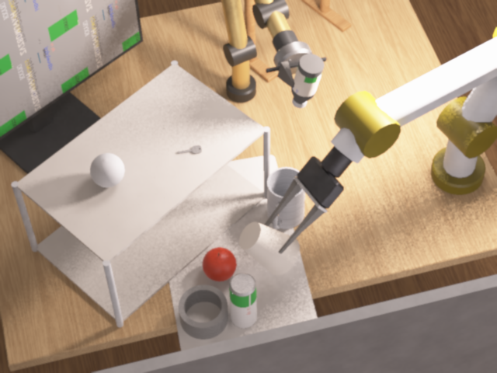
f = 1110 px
For this image, determine the depth of the ball at (107, 170). Answer: about 212 centimetres
Estimate the distance between the camera and the can at (243, 300). Answer: about 215 centimetres
Could you work out the distance between the ball at (107, 170) and the can at (243, 300)? Answer: about 36 centimetres
What's the distance from my viewpoint to the point at (198, 244)? Answer: about 236 centimetres
Measured from the camera, is the point at (213, 291) farther than the point at (254, 335)? Answer: yes
Please give distance of the mug at (293, 207) from the point at (321, 172). Answer: about 19 centimetres
Tell me the distance between the point at (213, 291) and the bottle at (307, 79). Answer: about 47 centimetres
does the mug at (293, 207) exceed 100 centimetres in distance from the camera Answer: yes
